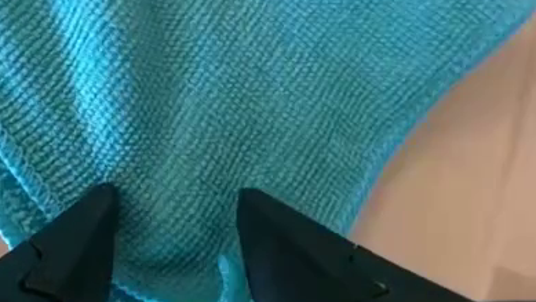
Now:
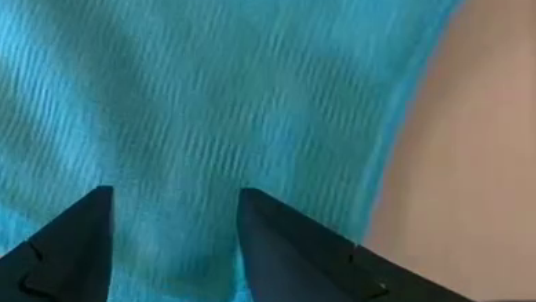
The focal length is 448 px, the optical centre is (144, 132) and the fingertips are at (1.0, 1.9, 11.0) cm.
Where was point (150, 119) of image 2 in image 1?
[171, 95]
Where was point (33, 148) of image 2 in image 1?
[51, 78]
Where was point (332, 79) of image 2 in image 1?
[346, 103]
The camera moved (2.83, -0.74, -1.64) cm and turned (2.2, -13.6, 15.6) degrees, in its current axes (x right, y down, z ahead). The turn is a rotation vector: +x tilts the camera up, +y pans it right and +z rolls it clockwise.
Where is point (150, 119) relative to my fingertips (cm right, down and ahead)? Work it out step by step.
Same point in image 1: (171, 95)
Lens distortion: small
Corrected for the turn = (171, 95) rotated by (-2.2, 13.6, -15.6) degrees = (271, 90)
Disparity in x = 271 - 150 = 121 px
Pixels from centre = 271 - 144 = 127 px
Depth = (focal length · move right - pixels from centre · move ahead) / disparity = (448 · 2.83 - 127 · (-1.64)) / 121 = (1267.84 - (-208.28)) / 121 = 1476.12 / 121 = 12.2 cm
Right of the camera = (x - centre x) · depth / focal length = (150 - 144) · 12.2 / 448 = 0.2 cm
Down from the camera = (y - centre y) · depth / focal length = (119 - 132) · 12.2 / 448 = -0.4 cm
From the fingertips = (right, down, depth) - fingertips = (0.2, -0.4, 12.2) - (1.0, 1.9, 11.0) = (-0.8, -2.3, 1.2) cm
If I closed now, would that point be between the fingertips? no
